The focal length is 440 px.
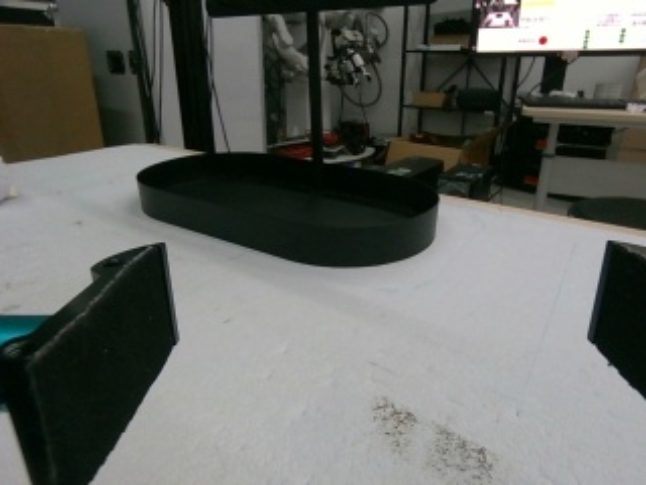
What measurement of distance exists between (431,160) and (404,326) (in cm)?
180.4

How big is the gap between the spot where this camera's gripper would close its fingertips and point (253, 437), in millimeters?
97

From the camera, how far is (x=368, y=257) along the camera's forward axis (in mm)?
300

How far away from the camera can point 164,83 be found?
5.129ft

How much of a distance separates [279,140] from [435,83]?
4.013 ft

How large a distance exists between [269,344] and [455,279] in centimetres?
13.2

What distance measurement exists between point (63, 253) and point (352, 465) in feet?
0.898

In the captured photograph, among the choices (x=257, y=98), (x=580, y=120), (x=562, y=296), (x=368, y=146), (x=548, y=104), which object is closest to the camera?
(x=562, y=296)

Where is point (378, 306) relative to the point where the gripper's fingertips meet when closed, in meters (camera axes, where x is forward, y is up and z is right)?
(0.144, -0.031, 0.021)

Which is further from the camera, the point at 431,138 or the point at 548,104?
the point at 431,138

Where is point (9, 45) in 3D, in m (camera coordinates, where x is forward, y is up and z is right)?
(1.643, 0.729, -1.162)

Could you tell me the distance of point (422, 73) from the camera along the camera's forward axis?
3244 mm

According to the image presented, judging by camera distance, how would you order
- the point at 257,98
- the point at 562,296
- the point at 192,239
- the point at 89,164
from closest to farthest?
the point at 562,296, the point at 192,239, the point at 89,164, the point at 257,98

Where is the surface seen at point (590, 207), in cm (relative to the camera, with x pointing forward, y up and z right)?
(101.7, 8.4, 63.3)

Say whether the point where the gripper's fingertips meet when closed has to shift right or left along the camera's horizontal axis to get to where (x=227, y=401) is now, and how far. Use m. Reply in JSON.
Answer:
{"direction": "left", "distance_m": 0.052}

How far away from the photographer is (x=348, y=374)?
7.90 inches

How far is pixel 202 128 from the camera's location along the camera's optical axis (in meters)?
1.529

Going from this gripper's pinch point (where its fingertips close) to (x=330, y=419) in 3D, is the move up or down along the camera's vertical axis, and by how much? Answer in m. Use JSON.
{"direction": "down", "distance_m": 0.065}

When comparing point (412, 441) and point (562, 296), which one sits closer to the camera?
point (412, 441)

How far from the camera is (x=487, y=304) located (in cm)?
25.6

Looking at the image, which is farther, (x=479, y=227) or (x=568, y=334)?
(x=479, y=227)

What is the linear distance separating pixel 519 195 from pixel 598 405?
9.050ft

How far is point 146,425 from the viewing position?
6.86 inches

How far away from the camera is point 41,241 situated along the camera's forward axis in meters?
0.349

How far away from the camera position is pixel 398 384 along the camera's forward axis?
194mm

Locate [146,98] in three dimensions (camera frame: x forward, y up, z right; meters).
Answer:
(1.384, 0.452, -0.553)

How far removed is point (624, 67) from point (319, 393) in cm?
304.0
